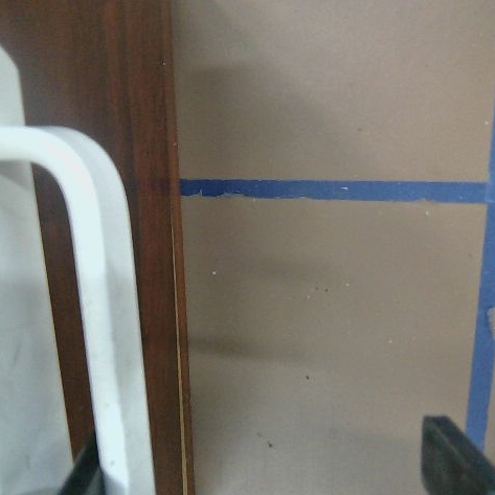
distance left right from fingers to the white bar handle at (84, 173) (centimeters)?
Roughly 4.4 centimeters left.
